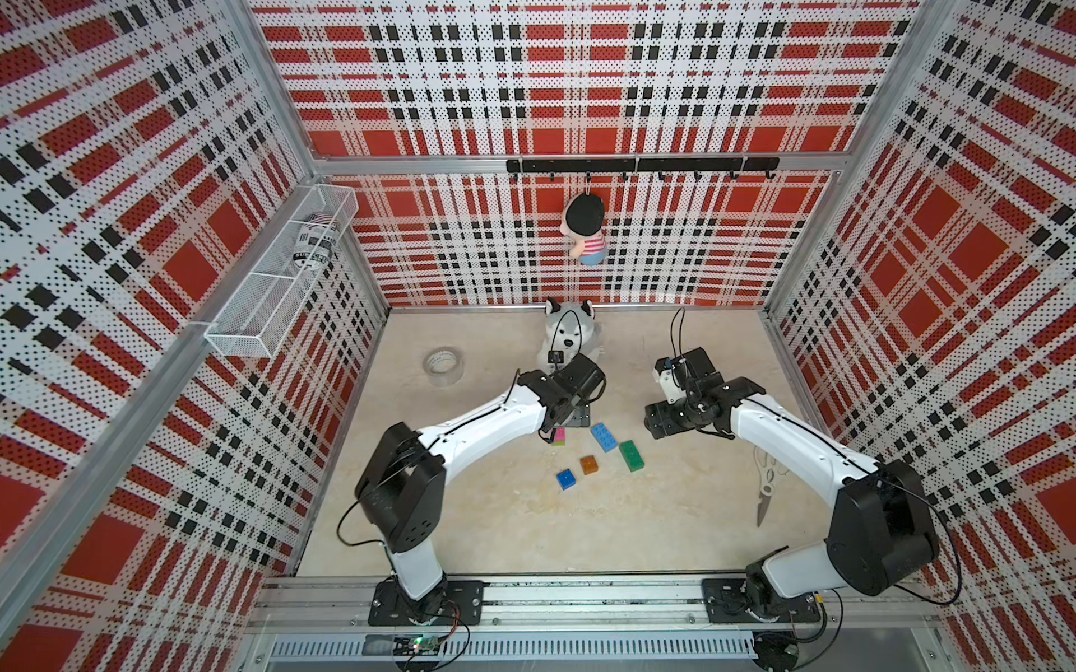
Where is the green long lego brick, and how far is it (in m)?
(629, 450), 0.936 m
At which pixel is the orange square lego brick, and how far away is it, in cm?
(588, 465), 91.1 cm
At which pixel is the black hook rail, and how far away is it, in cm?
(587, 166), 89.9 cm
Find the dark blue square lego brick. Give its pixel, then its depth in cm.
(566, 479), 89.1 cm
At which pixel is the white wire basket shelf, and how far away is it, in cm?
(254, 320), 69.6 cm
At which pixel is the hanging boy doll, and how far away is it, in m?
(583, 220), 0.949 m
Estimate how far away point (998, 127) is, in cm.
62.8
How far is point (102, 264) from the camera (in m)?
0.51
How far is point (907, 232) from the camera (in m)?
0.79
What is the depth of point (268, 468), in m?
0.79
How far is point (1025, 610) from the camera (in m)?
0.60
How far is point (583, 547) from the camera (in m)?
0.82
